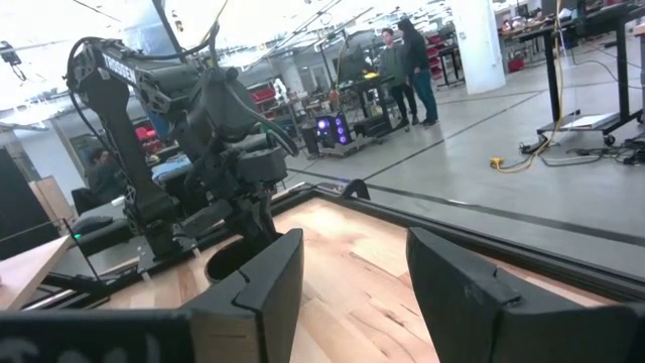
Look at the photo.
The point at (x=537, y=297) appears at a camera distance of 0.06m.
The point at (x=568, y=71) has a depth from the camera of 4.48m.
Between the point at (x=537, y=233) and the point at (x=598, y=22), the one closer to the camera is the point at (x=537, y=233).
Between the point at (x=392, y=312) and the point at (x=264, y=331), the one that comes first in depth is the point at (x=264, y=331).
